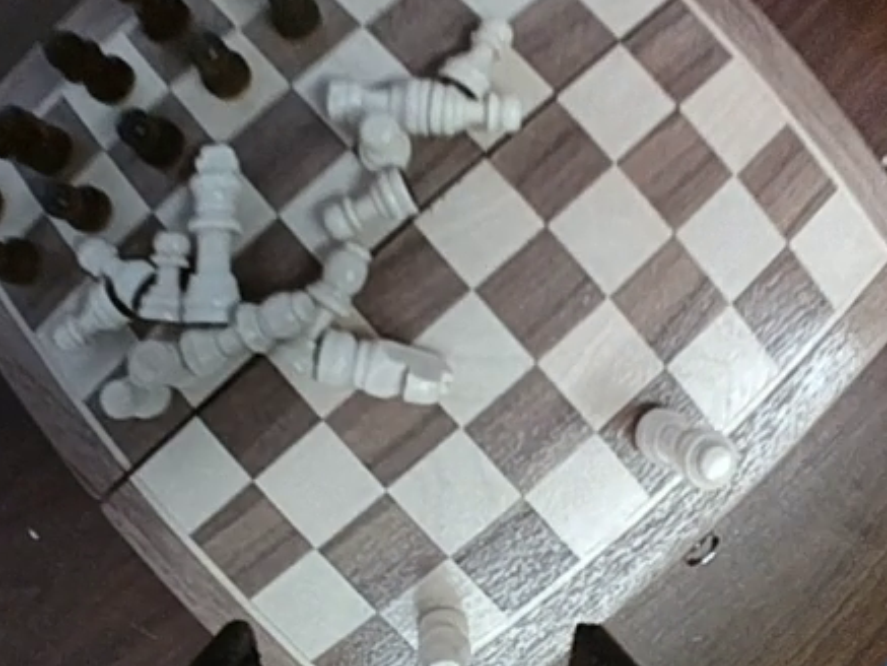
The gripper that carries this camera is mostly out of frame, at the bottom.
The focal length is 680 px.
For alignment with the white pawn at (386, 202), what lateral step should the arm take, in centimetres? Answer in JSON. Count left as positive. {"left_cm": 0.9}
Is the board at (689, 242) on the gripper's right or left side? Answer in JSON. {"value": "right"}
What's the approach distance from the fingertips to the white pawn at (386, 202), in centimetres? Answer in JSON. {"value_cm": 12.6}
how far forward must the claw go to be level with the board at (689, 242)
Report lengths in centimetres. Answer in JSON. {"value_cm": 13.5}
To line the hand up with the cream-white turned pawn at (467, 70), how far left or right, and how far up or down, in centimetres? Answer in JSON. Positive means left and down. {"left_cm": -1.5, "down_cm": -7.0}
